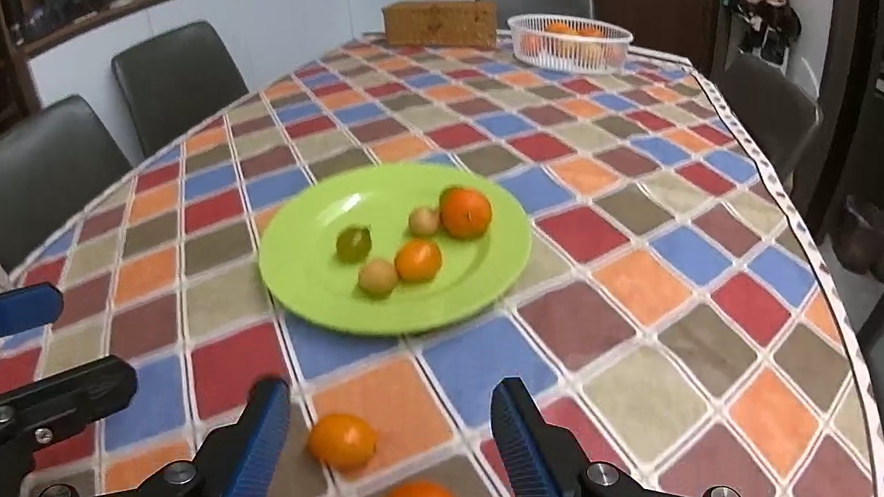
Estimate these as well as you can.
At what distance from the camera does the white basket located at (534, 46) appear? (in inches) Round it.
about 30 in
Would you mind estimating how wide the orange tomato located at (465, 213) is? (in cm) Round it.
about 4 cm
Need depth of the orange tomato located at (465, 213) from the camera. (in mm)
about 345 mm
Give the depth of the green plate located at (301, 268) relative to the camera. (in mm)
about 349 mm
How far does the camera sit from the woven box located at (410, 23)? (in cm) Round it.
about 91 cm
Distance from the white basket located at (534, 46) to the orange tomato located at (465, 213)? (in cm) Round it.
about 61 cm
